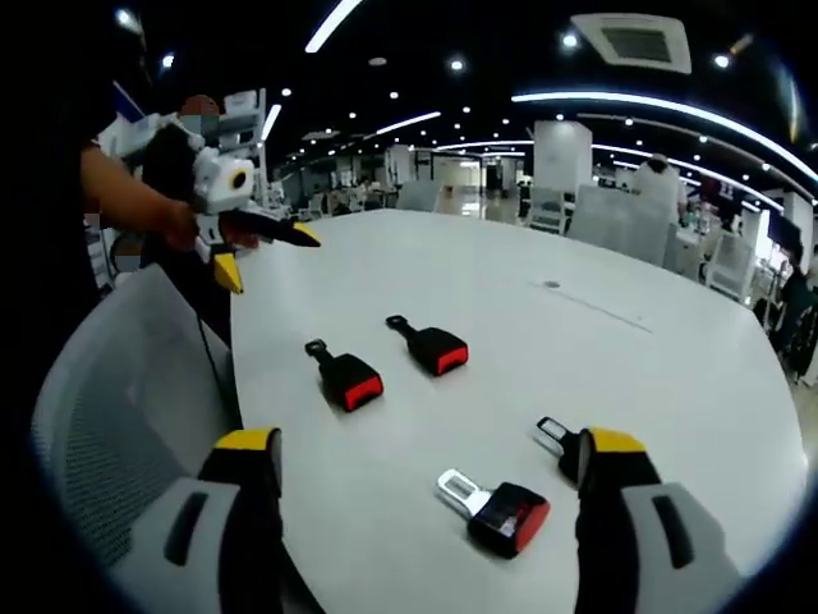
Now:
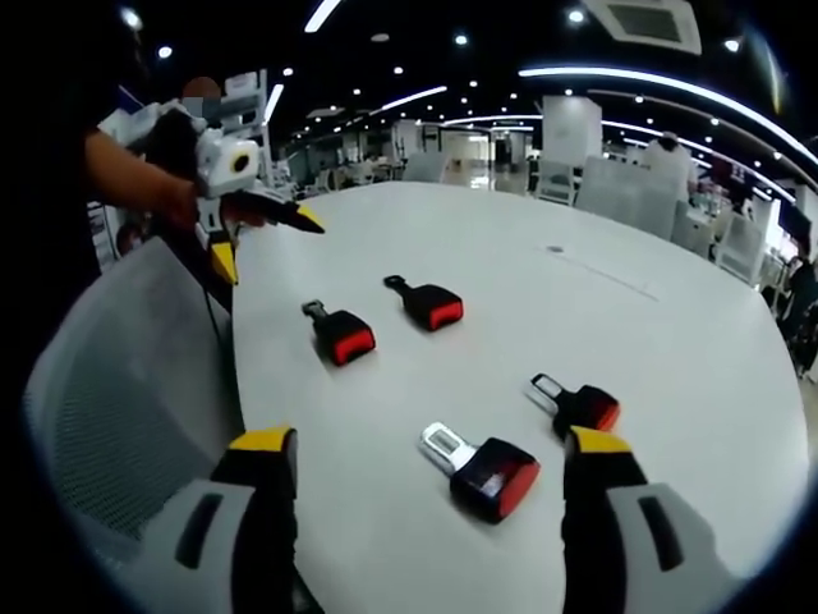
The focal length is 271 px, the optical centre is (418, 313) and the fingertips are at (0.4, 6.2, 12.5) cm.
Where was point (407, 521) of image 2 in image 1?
[428, 562]
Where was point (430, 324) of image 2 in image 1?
[436, 369]
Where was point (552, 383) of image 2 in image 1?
[557, 425]
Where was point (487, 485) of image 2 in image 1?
[504, 526]
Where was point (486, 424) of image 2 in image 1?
[497, 468]
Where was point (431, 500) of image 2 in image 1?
[450, 542]
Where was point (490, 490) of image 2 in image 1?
[507, 531]
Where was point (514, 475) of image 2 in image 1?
[527, 515]
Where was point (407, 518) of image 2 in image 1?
[428, 559]
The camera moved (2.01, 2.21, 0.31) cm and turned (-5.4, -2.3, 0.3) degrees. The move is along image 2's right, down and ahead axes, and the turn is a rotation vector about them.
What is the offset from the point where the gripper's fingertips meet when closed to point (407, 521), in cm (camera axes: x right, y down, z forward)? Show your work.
Same point in image 1: (428, 562)
Lens distortion: too large to triangulate
Depth: about 13.9 cm
Right of the camera: about -0.7 cm
Down from the camera: about 13.6 cm
Offset = (right, down, depth) - fingertips = (-0.7, 13.6, 13.9) - (0.4, 6.2, 12.5) = (-1.1, 7.4, 1.4) cm
If I closed now, would that point be between the fingertips? no
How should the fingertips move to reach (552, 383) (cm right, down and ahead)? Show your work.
Same point in image 1: (557, 425)
Lens distortion: too large to triangulate
Depth: about 21.3 cm
Right of the camera: about 11.9 cm
Down from the camera: about 6.1 cm
Offset = (right, down, depth) - fingertips = (11.9, 6.1, 21.3) - (0.4, 6.2, 12.5) = (11.5, -0.1, 8.8) cm
If I closed now, would that point be between the fingertips? no
